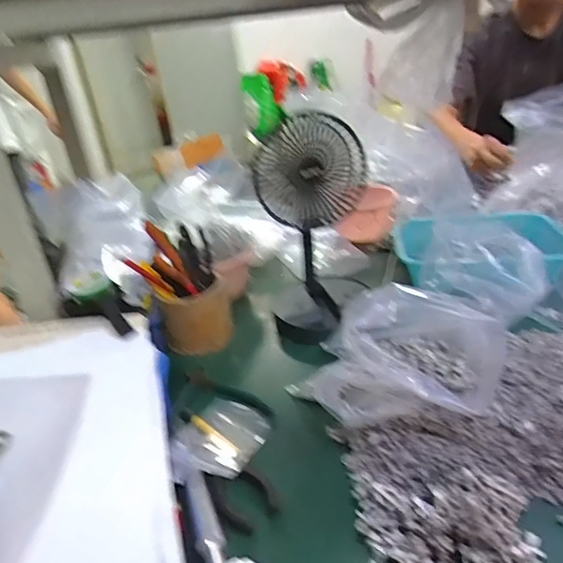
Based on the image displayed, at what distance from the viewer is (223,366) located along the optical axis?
63.7cm

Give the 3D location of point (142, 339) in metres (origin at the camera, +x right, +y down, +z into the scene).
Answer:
(-0.149, 0.063, 0.499)

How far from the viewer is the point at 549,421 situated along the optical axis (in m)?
0.444

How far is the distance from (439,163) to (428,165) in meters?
0.022

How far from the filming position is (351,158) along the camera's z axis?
682 millimetres

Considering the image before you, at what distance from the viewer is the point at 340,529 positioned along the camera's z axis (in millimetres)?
410

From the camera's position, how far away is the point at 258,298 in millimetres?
822

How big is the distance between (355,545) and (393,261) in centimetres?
42.7

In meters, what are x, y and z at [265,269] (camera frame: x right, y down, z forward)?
(-0.029, -0.023, 0.878)

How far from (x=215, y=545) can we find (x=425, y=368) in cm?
29.0

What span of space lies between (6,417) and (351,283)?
486 millimetres

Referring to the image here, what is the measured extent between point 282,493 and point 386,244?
555 millimetres

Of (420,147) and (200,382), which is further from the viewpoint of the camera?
(420,147)

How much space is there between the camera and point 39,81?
690 mm

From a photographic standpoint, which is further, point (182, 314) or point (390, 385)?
point (182, 314)

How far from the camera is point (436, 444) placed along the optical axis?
0.463m

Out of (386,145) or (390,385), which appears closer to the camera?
(390,385)

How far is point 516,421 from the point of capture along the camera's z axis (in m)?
0.458

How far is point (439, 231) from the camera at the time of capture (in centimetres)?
62.5

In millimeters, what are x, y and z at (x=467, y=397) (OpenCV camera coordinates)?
(200, 125, 498)

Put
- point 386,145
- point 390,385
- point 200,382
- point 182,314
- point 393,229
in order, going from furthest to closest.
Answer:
point 386,145 → point 393,229 → point 182,314 → point 200,382 → point 390,385

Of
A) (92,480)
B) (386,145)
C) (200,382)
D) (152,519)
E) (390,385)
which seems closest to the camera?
(152,519)

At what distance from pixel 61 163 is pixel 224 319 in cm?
36.5
